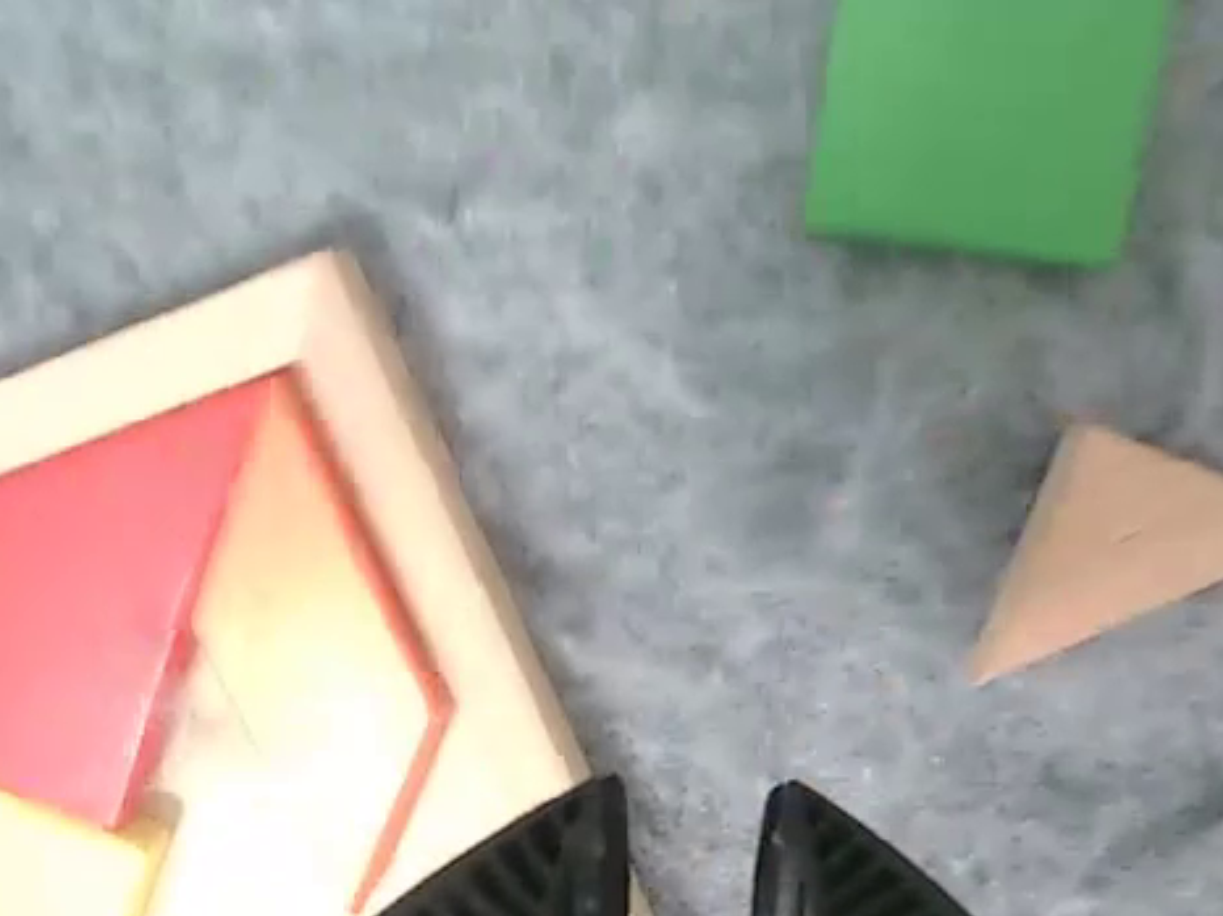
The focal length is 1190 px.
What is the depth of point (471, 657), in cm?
15.7
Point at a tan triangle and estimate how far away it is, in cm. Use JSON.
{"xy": [1137, 526], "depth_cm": 15.0}
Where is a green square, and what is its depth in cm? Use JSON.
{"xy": [980, 119], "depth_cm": 13.3}
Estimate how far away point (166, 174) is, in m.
0.147
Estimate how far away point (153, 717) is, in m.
0.164
